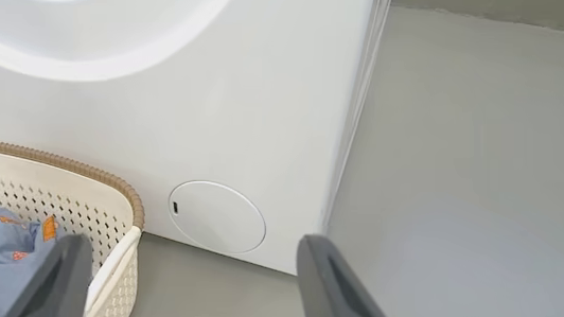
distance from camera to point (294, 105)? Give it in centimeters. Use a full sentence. Point (294, 105) appears at a camera distance of 40.7 centimeters.
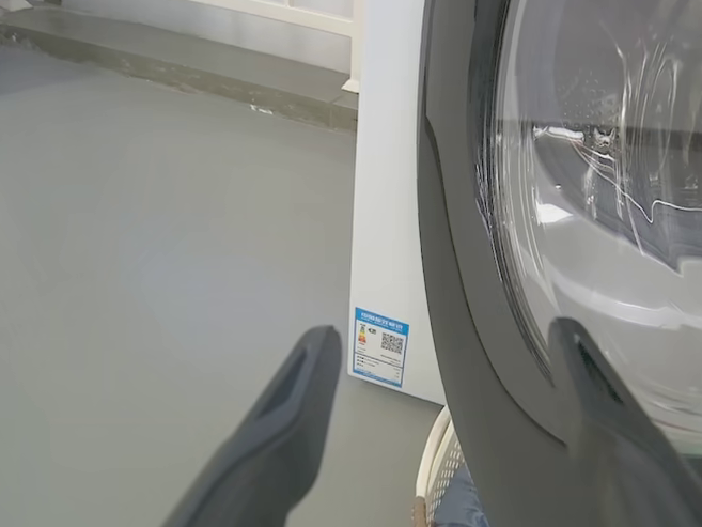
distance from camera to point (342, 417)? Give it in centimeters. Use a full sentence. Point (342, 417) appears at a camera distance of 63.1 centimeters.
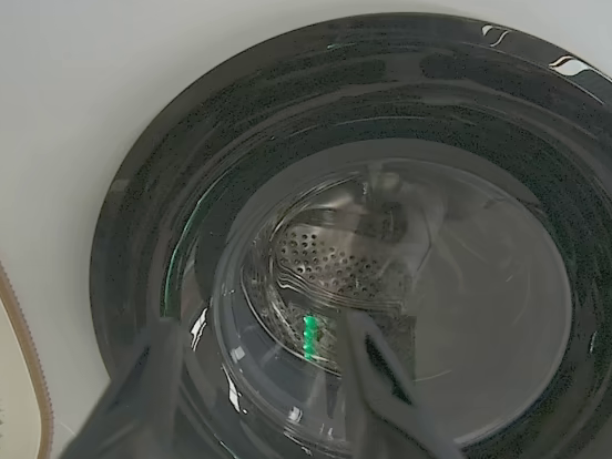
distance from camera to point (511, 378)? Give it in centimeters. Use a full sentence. Point (511, 378) appears at a camera distance of 47.0 centimeters.
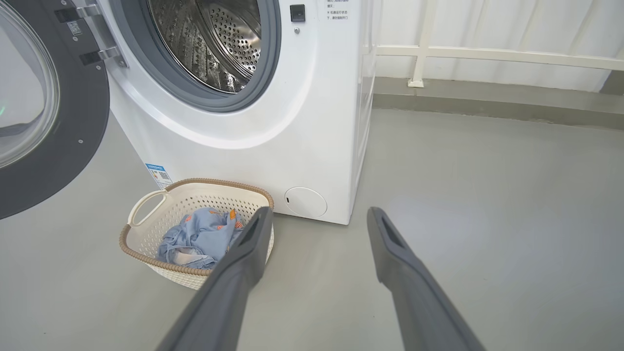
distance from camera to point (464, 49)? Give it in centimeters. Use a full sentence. Point (464, 49) appears at a camera distance of 98.1 centimeters.
